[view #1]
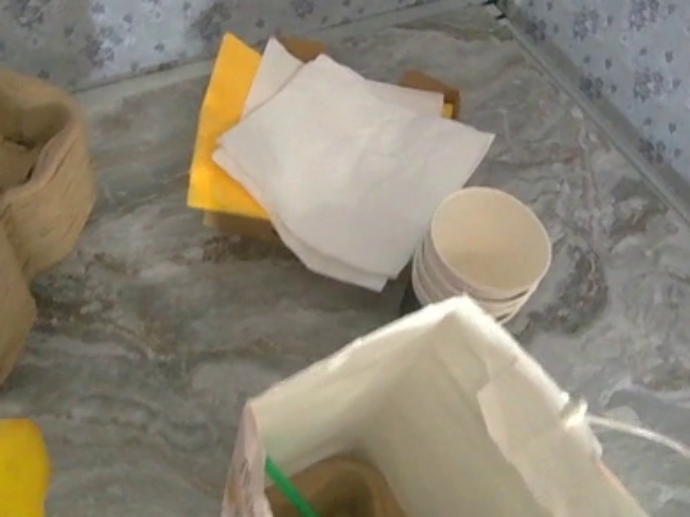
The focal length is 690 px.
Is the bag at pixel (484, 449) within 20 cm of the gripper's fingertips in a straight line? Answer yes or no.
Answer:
No
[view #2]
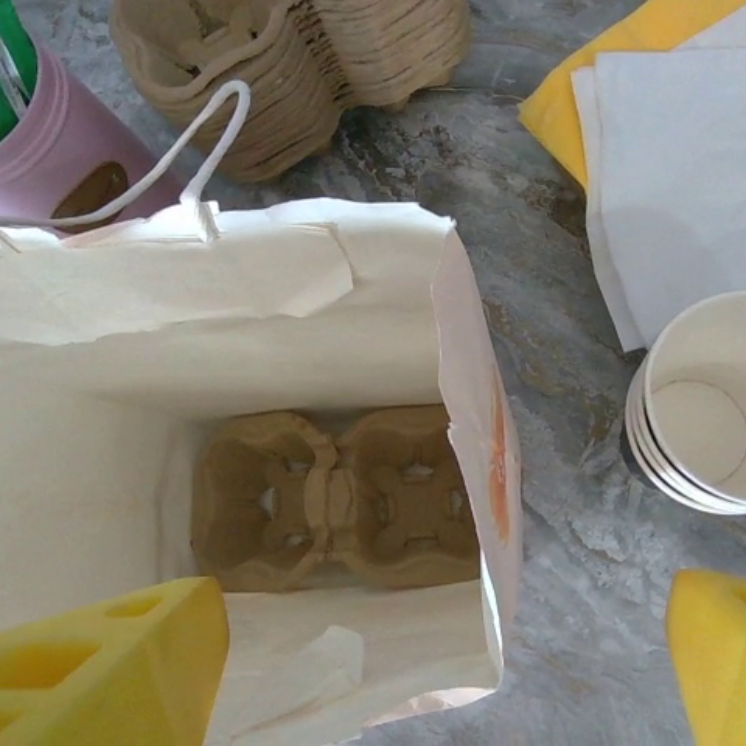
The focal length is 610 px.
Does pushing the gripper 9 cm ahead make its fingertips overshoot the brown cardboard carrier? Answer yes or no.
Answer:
No
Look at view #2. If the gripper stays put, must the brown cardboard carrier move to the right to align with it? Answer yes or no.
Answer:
Yes
